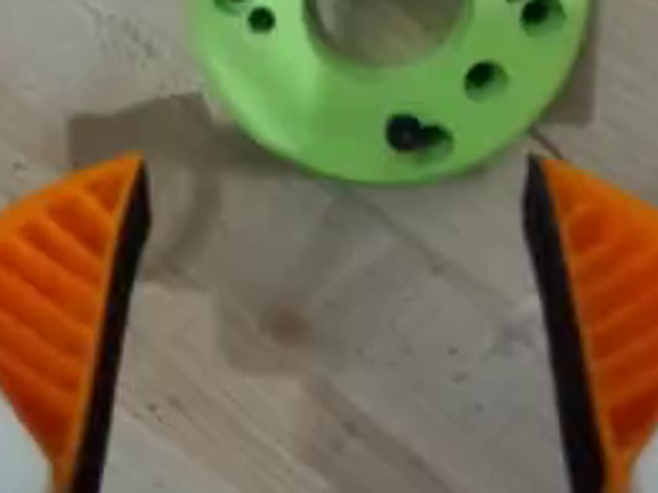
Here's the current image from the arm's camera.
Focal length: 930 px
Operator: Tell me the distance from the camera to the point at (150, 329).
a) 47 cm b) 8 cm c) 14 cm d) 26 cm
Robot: d
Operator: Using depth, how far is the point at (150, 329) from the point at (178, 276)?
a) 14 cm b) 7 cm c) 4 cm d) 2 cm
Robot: d
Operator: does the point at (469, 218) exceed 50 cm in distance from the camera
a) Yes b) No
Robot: b
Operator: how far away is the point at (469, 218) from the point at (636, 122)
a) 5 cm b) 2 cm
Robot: a
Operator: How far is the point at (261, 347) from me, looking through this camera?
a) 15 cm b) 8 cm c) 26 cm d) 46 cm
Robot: c
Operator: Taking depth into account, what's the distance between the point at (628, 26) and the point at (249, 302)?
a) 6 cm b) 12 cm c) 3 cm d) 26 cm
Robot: b
